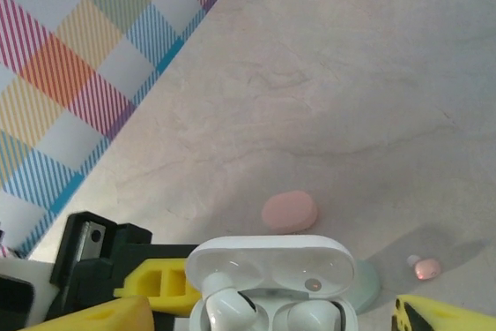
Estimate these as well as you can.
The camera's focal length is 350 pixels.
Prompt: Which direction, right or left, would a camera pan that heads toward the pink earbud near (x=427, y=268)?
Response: right

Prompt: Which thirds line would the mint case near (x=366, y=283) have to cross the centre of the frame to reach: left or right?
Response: left

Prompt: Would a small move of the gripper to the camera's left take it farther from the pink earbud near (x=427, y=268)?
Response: yes

